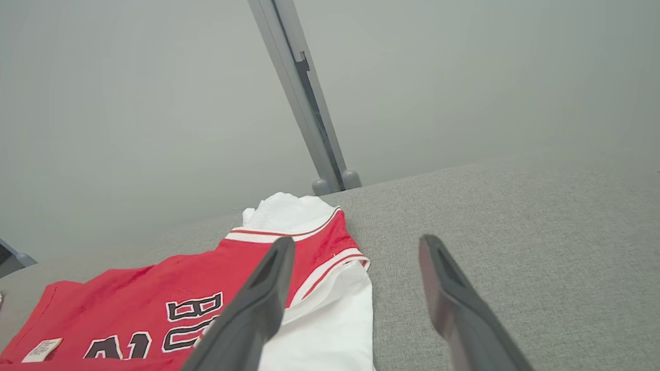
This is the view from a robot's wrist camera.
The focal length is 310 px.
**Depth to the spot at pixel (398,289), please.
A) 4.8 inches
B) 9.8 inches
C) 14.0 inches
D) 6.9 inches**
B

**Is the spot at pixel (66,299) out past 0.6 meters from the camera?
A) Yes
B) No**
B

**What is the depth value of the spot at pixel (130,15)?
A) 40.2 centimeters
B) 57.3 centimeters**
B

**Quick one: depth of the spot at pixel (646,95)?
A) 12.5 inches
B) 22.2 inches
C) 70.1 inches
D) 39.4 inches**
B

